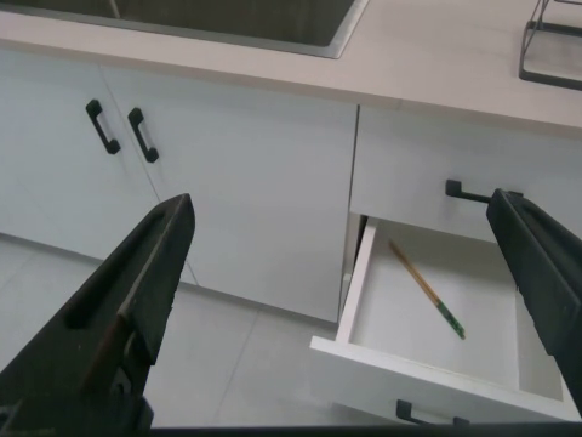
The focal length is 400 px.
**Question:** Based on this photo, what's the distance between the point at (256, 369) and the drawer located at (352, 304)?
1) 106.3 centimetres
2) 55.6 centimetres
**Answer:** 2

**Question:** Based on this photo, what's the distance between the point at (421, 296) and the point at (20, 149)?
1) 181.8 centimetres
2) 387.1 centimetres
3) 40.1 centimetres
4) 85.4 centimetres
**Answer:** 4

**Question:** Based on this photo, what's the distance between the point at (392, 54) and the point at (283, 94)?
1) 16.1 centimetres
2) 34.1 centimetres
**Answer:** 1

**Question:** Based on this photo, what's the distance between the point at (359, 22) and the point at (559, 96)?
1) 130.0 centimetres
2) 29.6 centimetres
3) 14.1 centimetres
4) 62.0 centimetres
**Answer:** 2

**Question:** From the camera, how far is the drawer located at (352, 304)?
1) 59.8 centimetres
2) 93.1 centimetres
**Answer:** 1

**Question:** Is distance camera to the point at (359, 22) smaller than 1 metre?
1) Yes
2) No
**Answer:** 1

